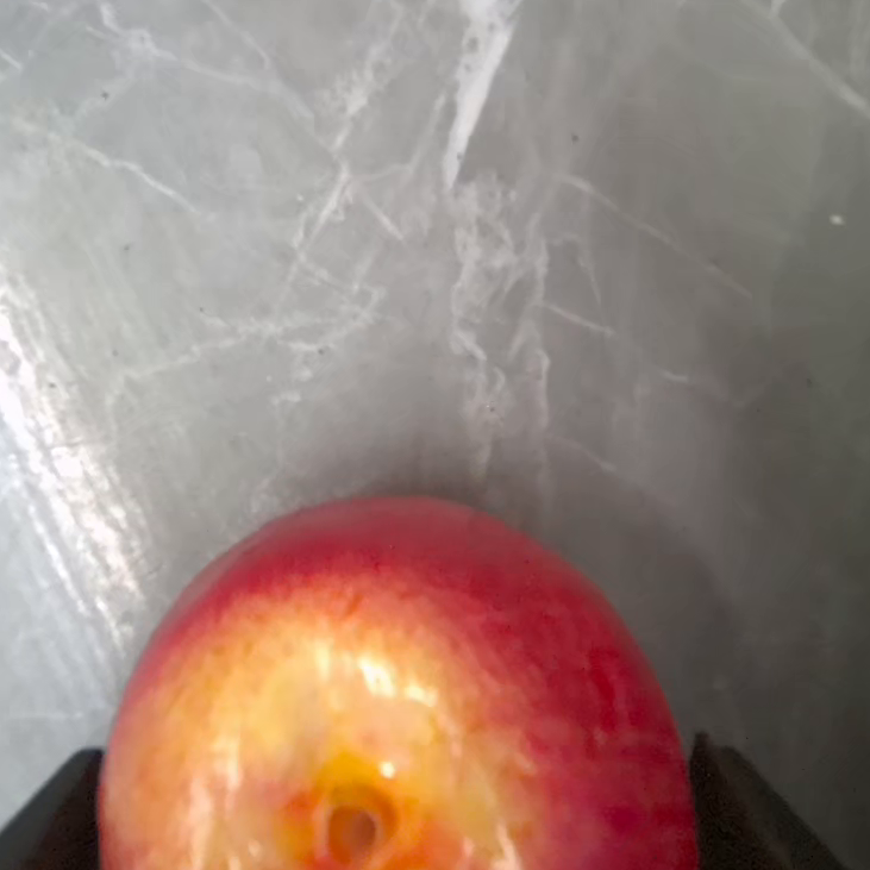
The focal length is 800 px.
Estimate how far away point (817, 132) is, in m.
0.120
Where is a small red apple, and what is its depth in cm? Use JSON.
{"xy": [400, 843], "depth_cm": 7.0}
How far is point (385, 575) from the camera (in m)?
0.079
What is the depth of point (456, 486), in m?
0.119
